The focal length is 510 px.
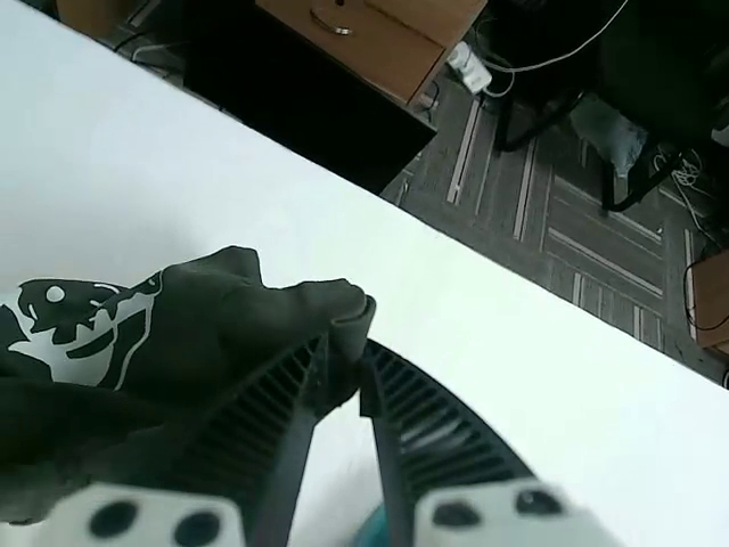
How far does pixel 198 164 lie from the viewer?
15.66 inches

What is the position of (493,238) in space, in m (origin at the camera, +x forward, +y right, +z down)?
(1.438, 0.333, -0.099)

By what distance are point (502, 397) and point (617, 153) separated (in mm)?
1644

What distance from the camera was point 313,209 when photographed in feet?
1.383

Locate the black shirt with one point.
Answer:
(206, 331)

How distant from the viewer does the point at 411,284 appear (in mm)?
428

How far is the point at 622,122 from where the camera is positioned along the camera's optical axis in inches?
70.49

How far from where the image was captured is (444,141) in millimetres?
1521

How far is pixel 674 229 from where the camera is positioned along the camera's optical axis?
1799 millimetres

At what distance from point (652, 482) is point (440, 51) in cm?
92.8

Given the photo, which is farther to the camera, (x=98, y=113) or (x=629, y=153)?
(x=629, y=153)

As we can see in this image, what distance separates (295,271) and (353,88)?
71.7 cm

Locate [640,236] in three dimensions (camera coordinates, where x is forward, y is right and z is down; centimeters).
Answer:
(170.4, 87.8, -12.4)

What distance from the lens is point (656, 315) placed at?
157.4cm

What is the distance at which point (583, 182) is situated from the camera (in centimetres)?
170.2

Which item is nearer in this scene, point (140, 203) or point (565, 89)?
point (140, 203)

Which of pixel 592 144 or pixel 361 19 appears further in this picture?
pixel 592 144

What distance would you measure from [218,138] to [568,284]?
4.187ft
